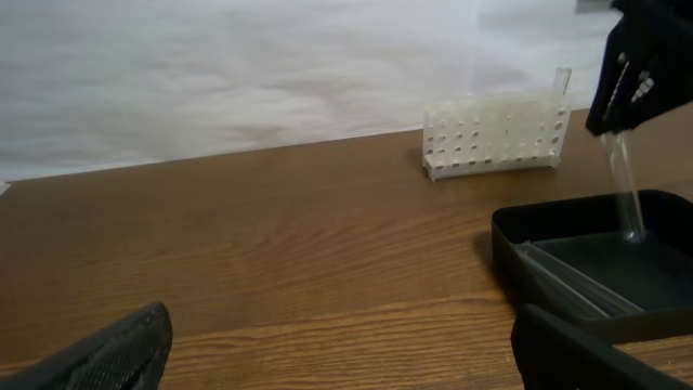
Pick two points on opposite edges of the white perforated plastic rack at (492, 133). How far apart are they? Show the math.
Physical size ≈ 18.5 cm
Edges: (423, 132), (568, 116)
Size in pixels = √((568 - 423)² + (132 - 116)²) = 146 px
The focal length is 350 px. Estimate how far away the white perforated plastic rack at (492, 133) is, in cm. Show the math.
Depth = focal length · physical size / size in pixels = 350 · 18.5 / 146 = 44.3 cm
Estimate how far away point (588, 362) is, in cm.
6.9
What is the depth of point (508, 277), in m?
0.31
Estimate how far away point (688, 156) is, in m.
0.47
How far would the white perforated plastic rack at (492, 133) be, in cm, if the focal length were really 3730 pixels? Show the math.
Depth = focal length · physical size / size in pixels = 3730 · 18.5 / 146 = 472.6 cm
